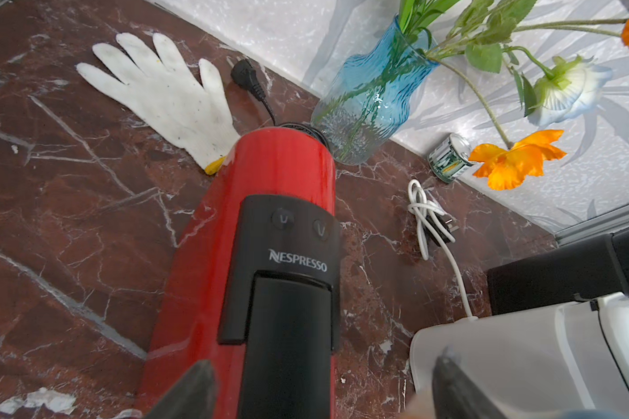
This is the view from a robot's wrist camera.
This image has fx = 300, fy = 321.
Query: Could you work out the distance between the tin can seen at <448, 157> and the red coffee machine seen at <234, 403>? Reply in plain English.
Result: Approximately 58.7 centimeters.
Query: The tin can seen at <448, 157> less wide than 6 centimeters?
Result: No.
